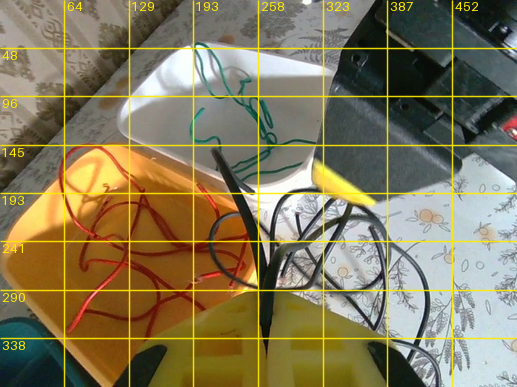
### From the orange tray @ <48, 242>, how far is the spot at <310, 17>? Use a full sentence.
Measured in 3D, the distance from the orange tray @ <48, 242> to the spot at <310, 17> is 46.7 cm.

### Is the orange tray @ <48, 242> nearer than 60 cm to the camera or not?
Yes

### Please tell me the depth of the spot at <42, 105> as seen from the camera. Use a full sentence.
As far as I can tell, the spot at <42, 105> is 46.1 cm from the camera.

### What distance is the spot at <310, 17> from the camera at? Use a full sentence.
The z-distance from the camera to the spot at <310, 17> is 47.9 cm.

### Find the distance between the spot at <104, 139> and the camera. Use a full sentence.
Along the camera's viewing axis, the spot at <104, 139> is 44.3 cm out.

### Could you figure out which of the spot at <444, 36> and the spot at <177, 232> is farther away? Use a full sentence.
Given the spot at <444, 36> and the spot at <177, 232>, the farther one from the lens is the spot at <177, 232>.

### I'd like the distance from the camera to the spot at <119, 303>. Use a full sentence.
The z-distance from the camera to the spot at <119, 303> is 30.7 cm.

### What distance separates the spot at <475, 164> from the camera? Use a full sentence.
Seen from the camera, the spot at <475, 164> lies at a depth of 30.2 cm.

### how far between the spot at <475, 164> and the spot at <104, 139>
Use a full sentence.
The straight-line distance between the spot at <475, 164> and the spot at <104, 139> is 45.5 cm.

